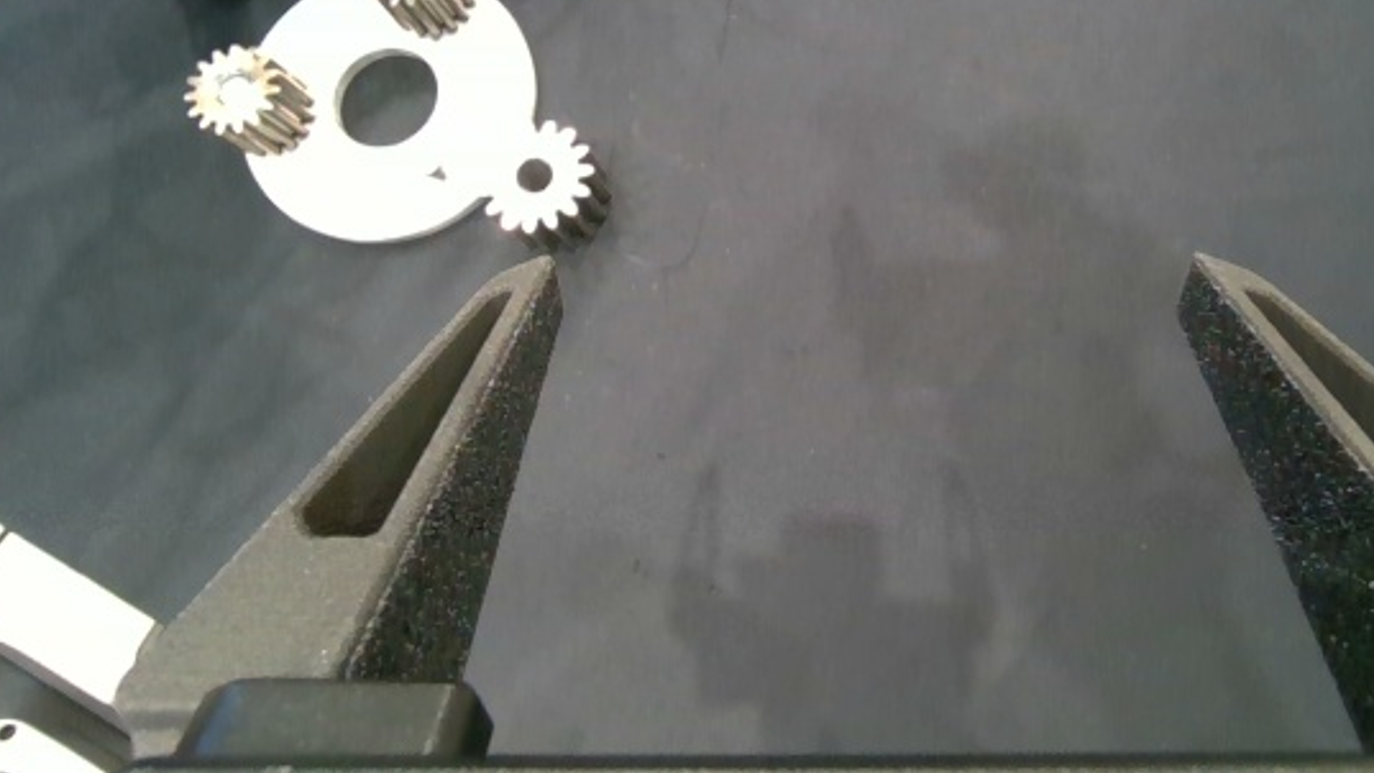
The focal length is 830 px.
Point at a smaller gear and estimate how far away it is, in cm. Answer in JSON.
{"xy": [553, 203], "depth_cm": 35.8}
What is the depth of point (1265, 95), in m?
0.385
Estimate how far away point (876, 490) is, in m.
0.354
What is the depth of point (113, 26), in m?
0.412
